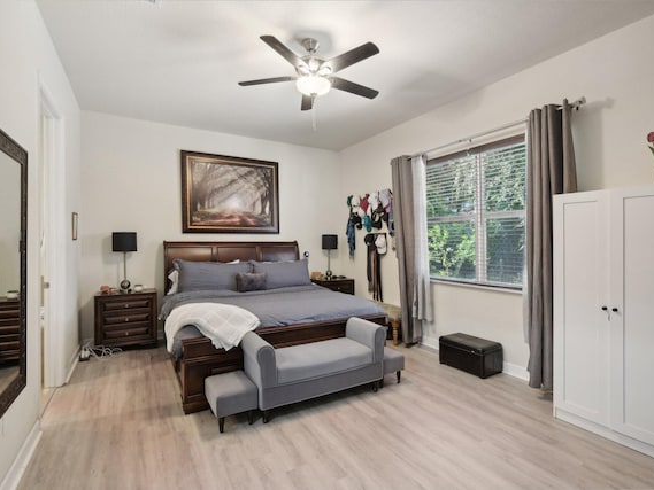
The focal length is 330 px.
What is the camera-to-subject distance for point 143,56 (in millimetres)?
2909

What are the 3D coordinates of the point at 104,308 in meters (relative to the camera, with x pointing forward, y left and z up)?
(3.91, 2.60, -0.74)

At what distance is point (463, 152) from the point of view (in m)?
3.80

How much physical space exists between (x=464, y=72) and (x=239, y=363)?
338cm

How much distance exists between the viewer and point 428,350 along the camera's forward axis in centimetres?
415

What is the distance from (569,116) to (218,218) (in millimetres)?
4273

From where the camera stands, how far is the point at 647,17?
95.5 inches

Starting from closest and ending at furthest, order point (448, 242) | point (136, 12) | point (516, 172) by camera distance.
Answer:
point (136, 12) → point (516, 172) → point (448, 242)

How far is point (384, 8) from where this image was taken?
7.62ft

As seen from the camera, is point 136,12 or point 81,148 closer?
point 136,12

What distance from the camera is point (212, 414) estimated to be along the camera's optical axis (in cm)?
258

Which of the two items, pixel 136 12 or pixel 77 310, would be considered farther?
pixel 77 310

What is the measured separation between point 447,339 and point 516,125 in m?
2.28

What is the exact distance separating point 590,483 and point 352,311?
6.72 feet

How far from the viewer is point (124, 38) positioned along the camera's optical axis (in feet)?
8.68

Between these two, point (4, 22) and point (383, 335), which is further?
point (383, 335)

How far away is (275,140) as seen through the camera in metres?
5.37

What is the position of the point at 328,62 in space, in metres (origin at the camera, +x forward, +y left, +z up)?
(2.50, -0.01, 1.37)

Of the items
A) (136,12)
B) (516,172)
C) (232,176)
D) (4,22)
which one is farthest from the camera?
(232,176)

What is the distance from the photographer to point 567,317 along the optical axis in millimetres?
2455

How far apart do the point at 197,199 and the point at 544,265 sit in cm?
429

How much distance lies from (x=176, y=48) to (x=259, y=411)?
3.06m

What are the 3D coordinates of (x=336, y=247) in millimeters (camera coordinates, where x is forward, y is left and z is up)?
(5554, -156, -38)
